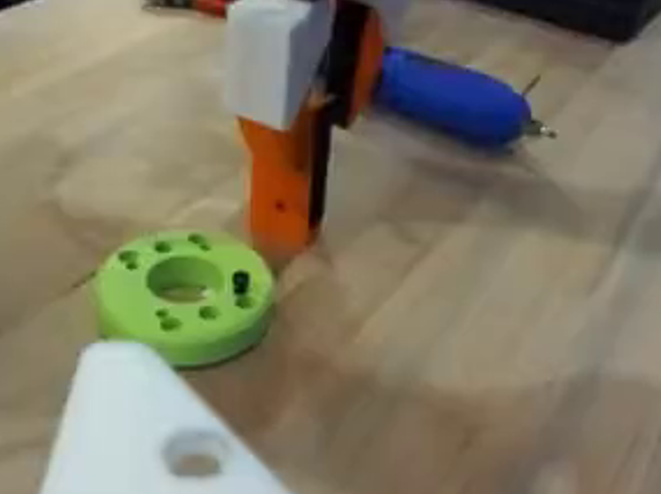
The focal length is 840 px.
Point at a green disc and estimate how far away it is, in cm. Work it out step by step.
Position in the image: (182, 279)
Edge pixels: (96, 298), (272, 298)
Apparent size = 272 - 96 = 176 px
Physical size: about 8.5 cm
Distance = focal length * physical size / apparent size = 840 * 8.5 / 176 = 40.6 cm
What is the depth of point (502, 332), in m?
0.433
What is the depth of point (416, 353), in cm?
41.8
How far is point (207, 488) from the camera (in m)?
0.122
